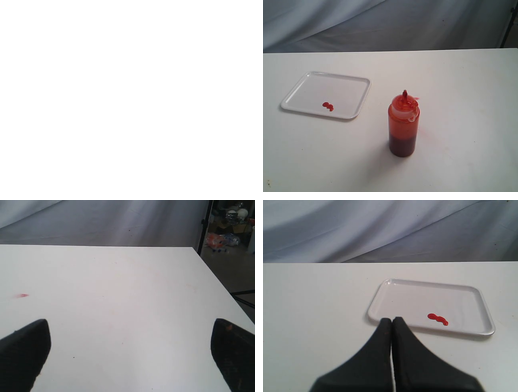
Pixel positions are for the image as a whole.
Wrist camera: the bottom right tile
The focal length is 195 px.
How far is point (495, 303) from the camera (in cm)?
47.9
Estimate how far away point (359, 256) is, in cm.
114.3
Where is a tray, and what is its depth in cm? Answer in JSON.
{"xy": [402, 296], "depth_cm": 51.1}
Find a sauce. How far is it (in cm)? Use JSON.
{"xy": [438, 318], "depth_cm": 43.0}
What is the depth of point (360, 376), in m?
0.065
